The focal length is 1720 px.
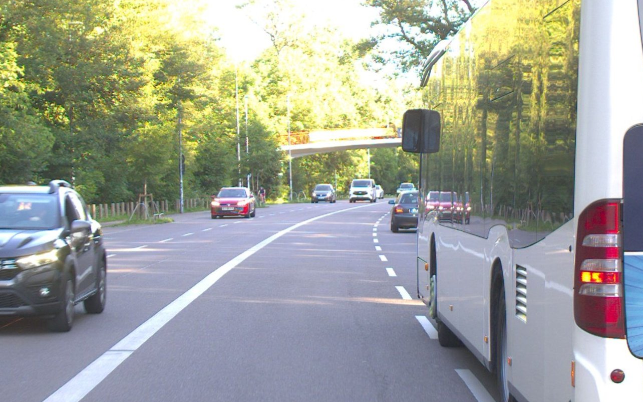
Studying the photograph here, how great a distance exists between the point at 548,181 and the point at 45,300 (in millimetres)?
9743

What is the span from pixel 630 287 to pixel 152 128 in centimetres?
6328

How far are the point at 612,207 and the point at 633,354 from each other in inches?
25.9

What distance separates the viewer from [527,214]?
9.99 meters

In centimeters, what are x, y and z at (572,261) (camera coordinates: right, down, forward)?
(111, 27, 760)

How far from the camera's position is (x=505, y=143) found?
1146 centimetres

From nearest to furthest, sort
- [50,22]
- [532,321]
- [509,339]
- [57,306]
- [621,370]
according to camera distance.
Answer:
[621,370]
[532,321]
[509,339]
[57,306]
[50,22]

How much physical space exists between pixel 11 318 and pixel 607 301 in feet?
38.6

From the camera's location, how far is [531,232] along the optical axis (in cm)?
961

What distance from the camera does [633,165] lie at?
670 cm

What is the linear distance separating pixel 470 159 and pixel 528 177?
413 centimetres

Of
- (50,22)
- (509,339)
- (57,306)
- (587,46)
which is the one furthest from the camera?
(50,22)

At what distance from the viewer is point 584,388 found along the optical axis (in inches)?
303

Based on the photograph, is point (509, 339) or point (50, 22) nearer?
point (509, 339)

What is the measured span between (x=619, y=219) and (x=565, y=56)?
6.44 ft

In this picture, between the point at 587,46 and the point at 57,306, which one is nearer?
the point at 587,46

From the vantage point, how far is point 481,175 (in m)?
13.3

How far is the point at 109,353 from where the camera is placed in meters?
16.3

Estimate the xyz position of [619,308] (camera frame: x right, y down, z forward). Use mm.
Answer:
(1167, 415, 6742)

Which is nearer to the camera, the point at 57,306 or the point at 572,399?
the point at 572,399

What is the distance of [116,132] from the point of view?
69224 mm

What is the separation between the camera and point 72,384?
13642 mm

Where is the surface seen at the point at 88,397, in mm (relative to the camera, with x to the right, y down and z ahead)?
(-1745, 1461, 12838)
